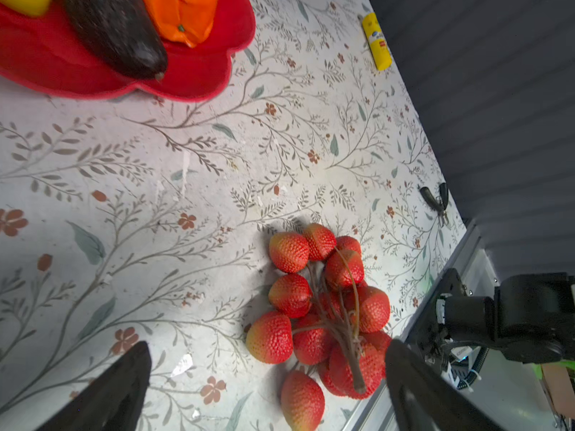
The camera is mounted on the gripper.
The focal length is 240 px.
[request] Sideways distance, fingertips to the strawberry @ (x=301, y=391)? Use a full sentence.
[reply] The arm's lateral step to align the jaws with the strawberry @ (x=301, y=391) is 2.8 centimetres to the right.
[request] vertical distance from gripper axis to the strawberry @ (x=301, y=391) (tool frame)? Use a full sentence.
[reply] In the gripper's own frame, the strawberry @ (x=301, y=391)'s up/down displacement from the approach line is 11.6 centimetres down.
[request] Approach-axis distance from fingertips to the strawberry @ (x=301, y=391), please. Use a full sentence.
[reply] Moving straight along its axis, the tool tip reaches the level of the strawberry @ (x=301, y=391) after 5.0 centimetres.
